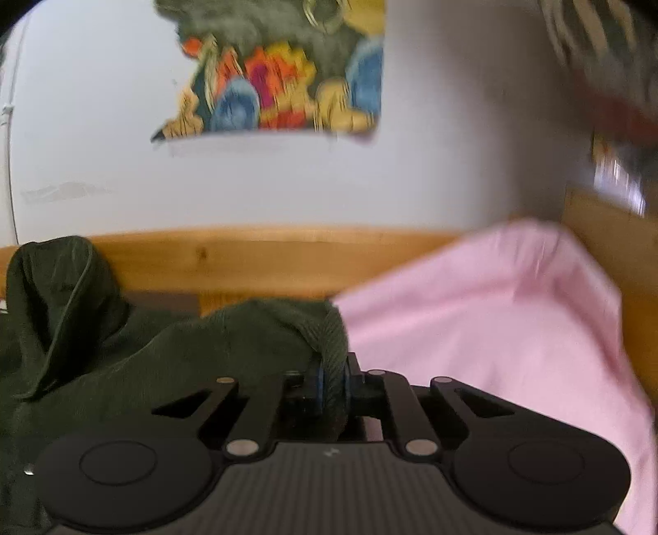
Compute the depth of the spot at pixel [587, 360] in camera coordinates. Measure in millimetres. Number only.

135

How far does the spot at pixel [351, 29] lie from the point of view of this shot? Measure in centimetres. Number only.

24.6

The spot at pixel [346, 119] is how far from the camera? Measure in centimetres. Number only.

28.6

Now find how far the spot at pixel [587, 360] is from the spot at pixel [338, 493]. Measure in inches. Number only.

7.2

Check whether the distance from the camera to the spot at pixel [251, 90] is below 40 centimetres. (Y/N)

Y.

